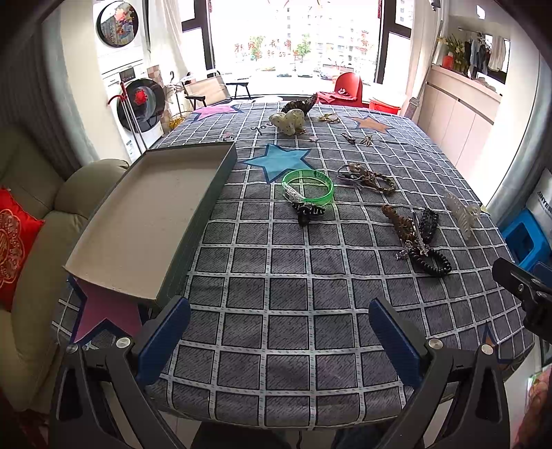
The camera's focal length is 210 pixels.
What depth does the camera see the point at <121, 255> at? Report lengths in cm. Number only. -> 23.6
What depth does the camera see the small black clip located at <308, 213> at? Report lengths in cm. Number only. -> 26.0
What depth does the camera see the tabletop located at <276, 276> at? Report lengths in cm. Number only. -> 21.9
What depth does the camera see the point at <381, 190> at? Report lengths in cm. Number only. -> 30.2
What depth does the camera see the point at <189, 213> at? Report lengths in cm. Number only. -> 27.9
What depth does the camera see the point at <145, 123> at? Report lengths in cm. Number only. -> 142.6
